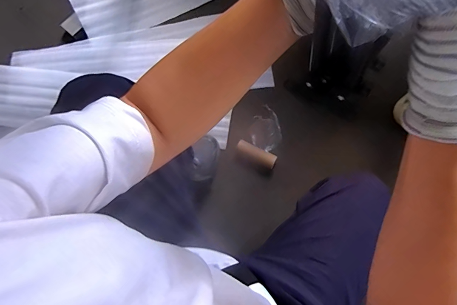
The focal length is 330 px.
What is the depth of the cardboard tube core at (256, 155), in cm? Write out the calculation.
Endpoints: (235, 147), (275, 165)
Actual size: about 11.0 cm
Size in pixels = sqrt((275 - 235)^2 + (165 - 147)^2) = 44 px
Distance = focal length * actual size / size in pixels = 330 * 11.0 / 44 = 82.5 cm
